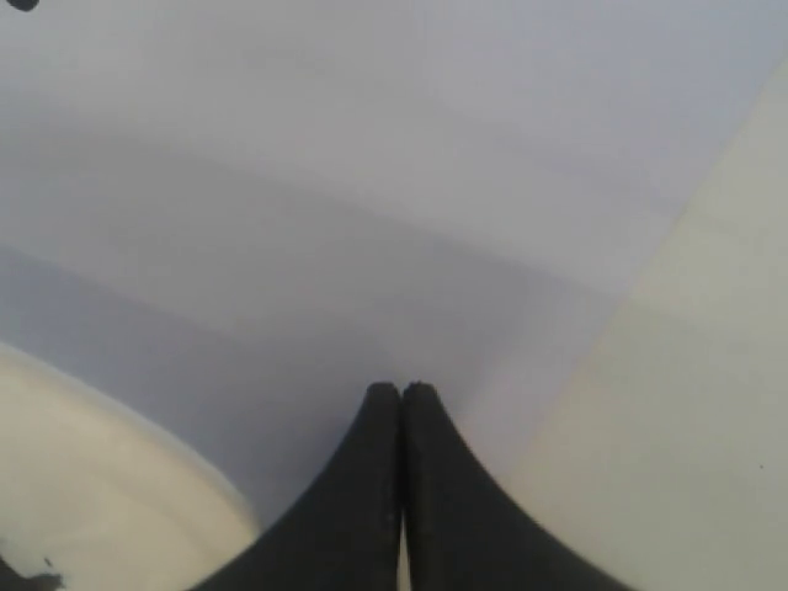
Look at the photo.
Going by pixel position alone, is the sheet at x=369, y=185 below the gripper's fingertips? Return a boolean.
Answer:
False.
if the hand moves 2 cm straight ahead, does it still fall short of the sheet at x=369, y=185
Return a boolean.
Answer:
True
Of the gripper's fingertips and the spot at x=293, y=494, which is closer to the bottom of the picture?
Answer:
The spot at x=293, y=494 is closer to the bottom edge than the gripper's fingertips.
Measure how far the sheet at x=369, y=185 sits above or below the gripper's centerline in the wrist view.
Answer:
The sheet at x=369, y=185 is 4 cm up.
